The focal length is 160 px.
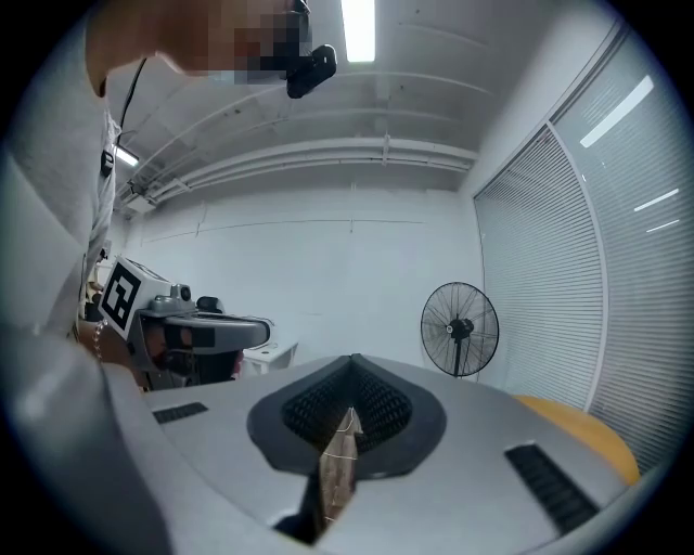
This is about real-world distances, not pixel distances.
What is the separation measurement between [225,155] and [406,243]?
338.5 cm

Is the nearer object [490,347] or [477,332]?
[490,347]

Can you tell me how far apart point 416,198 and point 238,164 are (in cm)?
232.7

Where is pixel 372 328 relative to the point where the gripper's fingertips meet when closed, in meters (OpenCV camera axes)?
(0.267, 0.536, 1.650)

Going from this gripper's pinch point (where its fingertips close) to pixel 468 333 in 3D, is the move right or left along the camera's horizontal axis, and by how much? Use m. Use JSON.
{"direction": "right", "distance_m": 1.046}

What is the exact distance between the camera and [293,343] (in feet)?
5.680

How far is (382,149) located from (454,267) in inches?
60.77

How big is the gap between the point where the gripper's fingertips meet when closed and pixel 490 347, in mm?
1574

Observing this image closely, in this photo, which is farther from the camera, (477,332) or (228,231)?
(228,231)

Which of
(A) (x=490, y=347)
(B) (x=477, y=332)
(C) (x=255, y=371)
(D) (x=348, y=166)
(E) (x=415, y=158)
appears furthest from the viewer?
(D) (x=348, y=166)

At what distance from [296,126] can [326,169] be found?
3.015 feet

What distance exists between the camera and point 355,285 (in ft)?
5.996

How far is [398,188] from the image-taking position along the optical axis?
6.335ft

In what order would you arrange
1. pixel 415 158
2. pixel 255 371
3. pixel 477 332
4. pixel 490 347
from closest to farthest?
pixel 490 347 → pixel 477 332 → pixel 415 158 → pixel 255 371

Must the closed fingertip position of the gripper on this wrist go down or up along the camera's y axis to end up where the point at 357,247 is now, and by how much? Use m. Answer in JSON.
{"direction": "up", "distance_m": 0.376}

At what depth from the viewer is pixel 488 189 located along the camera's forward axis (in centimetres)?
123.2

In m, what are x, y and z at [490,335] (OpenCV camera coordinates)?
(1.151, 0.486, 1.050)

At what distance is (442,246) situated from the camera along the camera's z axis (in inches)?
69.65

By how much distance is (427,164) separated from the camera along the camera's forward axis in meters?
1.553

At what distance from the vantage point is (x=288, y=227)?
199.6cm

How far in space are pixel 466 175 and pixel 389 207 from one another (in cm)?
105.2

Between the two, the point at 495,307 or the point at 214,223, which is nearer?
the point at 495,307

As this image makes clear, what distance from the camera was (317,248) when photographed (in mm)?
1922

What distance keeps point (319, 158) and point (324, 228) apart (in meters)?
0.809

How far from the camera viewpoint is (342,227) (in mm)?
1925

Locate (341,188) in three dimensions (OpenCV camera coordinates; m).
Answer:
(-0.102, -1.147, 2.002)

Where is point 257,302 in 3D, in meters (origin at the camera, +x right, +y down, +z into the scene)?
(-1.160, 0.347, 1.923)
